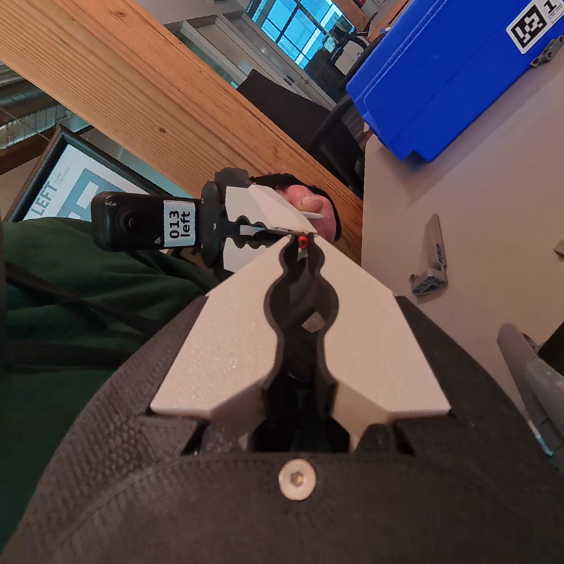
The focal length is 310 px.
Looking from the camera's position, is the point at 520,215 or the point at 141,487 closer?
the point at 141,487

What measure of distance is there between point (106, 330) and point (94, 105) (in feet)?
1.58

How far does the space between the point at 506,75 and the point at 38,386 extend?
47.0 cm

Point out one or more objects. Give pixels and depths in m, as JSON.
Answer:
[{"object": "loose grey beam", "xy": [431, 257], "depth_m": 0.233}, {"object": "blue case", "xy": [491, 38], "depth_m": 0.249}, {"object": "table", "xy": [530, 197], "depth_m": 0.190}]

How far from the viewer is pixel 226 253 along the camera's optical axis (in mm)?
235

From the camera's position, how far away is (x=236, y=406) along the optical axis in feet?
0.22

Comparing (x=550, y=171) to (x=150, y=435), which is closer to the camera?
(x=150, y=435)

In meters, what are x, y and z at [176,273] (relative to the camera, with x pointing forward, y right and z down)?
(0.398, -0.131, -0.013)

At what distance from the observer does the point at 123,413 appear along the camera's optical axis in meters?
0.07

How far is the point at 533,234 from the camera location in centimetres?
17.5

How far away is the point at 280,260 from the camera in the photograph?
0.365 feet

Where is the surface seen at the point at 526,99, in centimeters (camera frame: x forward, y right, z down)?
(24.4, 21.1, -15.8)

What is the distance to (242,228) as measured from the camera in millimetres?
243

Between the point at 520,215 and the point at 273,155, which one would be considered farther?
the point at 273,155

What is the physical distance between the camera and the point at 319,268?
0.11 metres

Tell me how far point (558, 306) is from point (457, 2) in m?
0.26

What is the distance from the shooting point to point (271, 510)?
4.8 cm

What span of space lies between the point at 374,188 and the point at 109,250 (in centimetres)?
32.9
